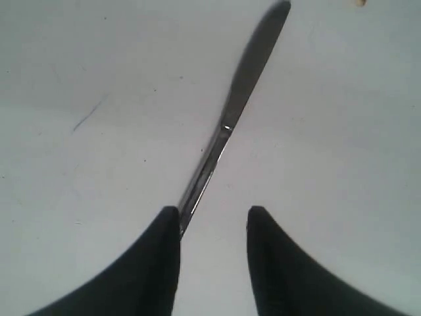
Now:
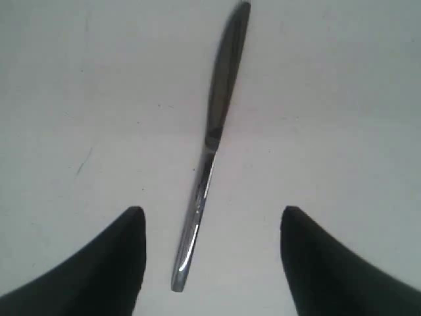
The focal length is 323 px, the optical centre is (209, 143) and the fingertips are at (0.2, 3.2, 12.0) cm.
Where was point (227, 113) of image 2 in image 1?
[246, 103]
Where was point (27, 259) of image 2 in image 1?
out of view
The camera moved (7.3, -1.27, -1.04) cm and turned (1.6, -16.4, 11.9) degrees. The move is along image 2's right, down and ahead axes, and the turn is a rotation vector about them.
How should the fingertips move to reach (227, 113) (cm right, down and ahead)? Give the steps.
Match in image 1: (246, 103)
Lens distortion: small
Without the rotation = (246, 103) rotated by (-1.6, 16.4, -11.9) degrees = (335, 92)
Disparity in x = 335 - 227 = 108 px
Pixels from centre = 335 - 209 = 126 px
Depth = (focal length · move right - pixels from centre · move ahead) / disparity = (323 · 7.3 - 126 · (-1.04)) / 108 = (2357.9 - (-131.04)) / 108 = 2488.94 / 108 = 23.0 cm
Right of the camera = (x - centre x) · depth / focal length = (227 - 209) · 23.0 / 323 = 1.3 cm
Down from the camera = (y - centre y) · depth / focal length = (113 - 143) · 23.0 / 323 = -2.1 cm
Offset = (right, down, depth) - fingertips = (1.3, -2.1, 23.0) - (0.2, 3.2, 12.0) = (1.1, -5.3, 11.0) cm
If I closed now, would that point be between the fingertips? no
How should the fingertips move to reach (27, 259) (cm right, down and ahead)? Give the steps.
Match in image 1: out of view, so can't triangulate
Estimated depth ≈ 24.4 cm
Right of the camera ≈ -13.5 cm
Down from the camera ≈ 8.6 cm
Offset = (right, down, depth) - fingertips = (-13.5, 8.6, 24.4) - (0.2, 3.2, 12.0) = (-13.7, 5.4, 12.4) cm
If I closed now, would that point be between the fingertips? no
